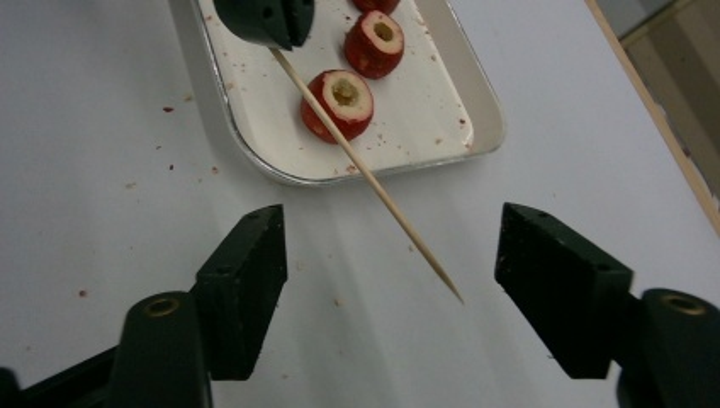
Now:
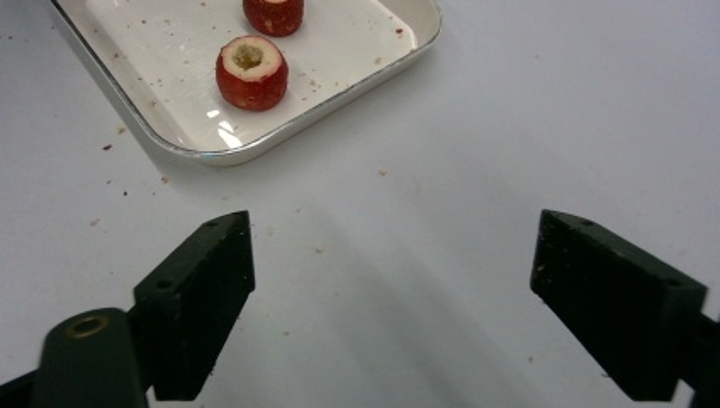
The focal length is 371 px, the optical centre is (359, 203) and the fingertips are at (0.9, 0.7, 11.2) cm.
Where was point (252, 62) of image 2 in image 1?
[342, 96]
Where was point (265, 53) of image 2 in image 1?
[361, 97]
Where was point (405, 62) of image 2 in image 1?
[465, 159]
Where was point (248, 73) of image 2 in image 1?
[341, 110]
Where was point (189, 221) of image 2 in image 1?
[225, 225]
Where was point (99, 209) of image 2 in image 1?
[139, 173]
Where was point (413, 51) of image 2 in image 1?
[472, 153]
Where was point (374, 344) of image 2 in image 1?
out of view
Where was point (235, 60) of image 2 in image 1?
[332, 90]
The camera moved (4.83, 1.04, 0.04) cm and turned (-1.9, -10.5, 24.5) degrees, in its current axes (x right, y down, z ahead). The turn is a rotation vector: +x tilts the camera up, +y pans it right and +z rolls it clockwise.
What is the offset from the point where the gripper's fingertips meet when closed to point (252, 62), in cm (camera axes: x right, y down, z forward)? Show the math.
Match in image 1: (342, 96)
Lens distortion: small
Corrected for the turn = (342, 96) rotated by (1.9, 10.5, -24.5) degrees = (362, 86)
Disparity in x = 362 - 252 = 110 px
Pixels from centre = 362 - 359 = 3 px
Depth = (focal length * move right - pixels from centre * move ahead) / disparity = (371 * 4.83 - 3 * 0.04) / 110 = (1791.93 - 0.12) / 110 = 1791.81 / 110 = 16.3 cm
Right of the camera = (x - centre x) * depth / focal length = (252 - 359) * 16.3 / 371 = -4.7 cm
Down from the camera = (y - centre y) * depth / focal length = (62 - 203) * 16.3 / 371 = -6.2 cm
Offset = (right, down, depth) - fingertips = (-4.7, -6.2, 16.3) - (0.9, 0.7, 11.2) = (-5.6, -6.9, 5.1) cm
Between the fingers? no
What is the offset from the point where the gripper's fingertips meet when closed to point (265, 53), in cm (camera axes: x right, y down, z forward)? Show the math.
Match in image 1: (361, 97)
Lens distortion: small
Corrected for the turn = (361, 97) rotated by (1.9, 10.5, -24.5) degrees = (380, 78)
Disparity in x = 380 - 265 = 115 px
Pixels from centre = 380 - 359 = 21 px
Depth = (focal length * move right - pixels from centre * move ahead) / disparity = (371 * 4.83 - 21 * 0.04) / 115 = (1791.93 - 0.84) / 115 = 1791.09 / 115 = 15.6 cm
Right of the camera = (x - centre x) * depth / focal length = (265 - 359) * 15.6 / 371 = -4.0 cm
Down from the camera = (y - centre y) * depth / focal length = (53 - 203) * 15.6 / 371 = -6.3 cm
Offset = (right, down, depth) - fingertips = (-4.0, -6.3, 15.6) - (0.9, 0.7, 11.2) = (-4.9, -7.0, 4.4) cm
Between the fingers? no
